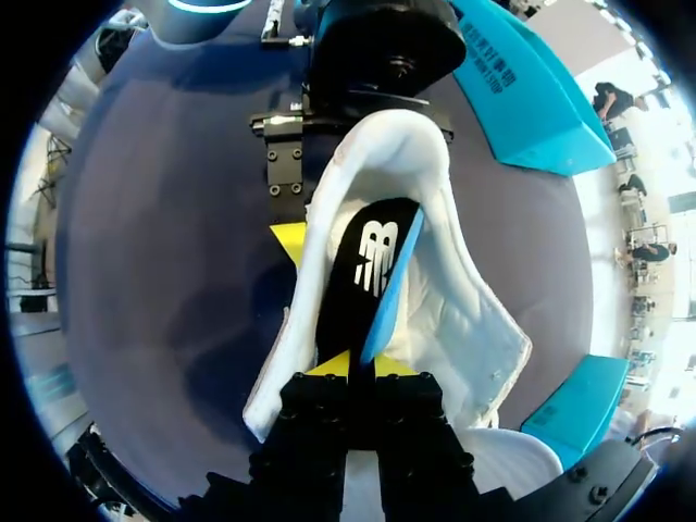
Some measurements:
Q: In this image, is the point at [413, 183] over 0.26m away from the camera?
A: No.
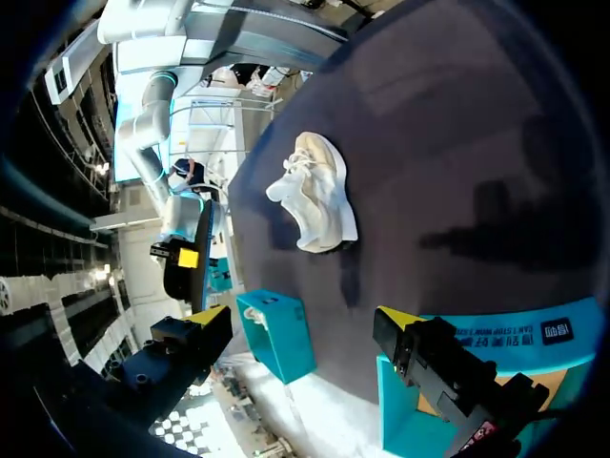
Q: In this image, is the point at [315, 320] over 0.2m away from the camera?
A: Yes.
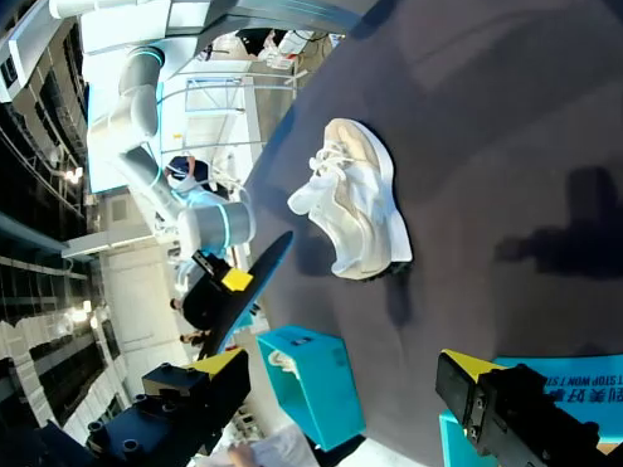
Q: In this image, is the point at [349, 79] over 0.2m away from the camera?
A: Yes.
